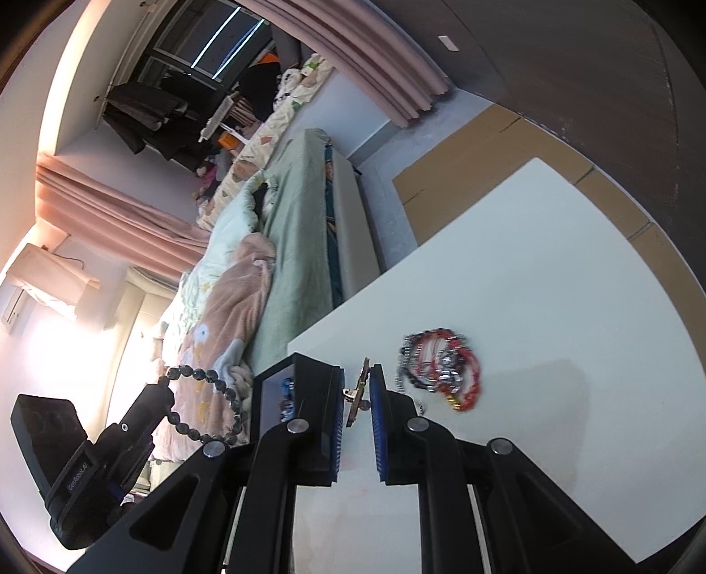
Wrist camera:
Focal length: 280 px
The camera is separated from the spot at pixel (177,320) by 128.5 cm.
In camera coordinates, the spot at pixel (449,141) has a depth of 111.0 cm.
distance from the spot at pixel (262,90) to the spot at pixel (249,220) is roughly 134.5 cm
The depth of the spot at pixel (262,90) is 148.7 cm.
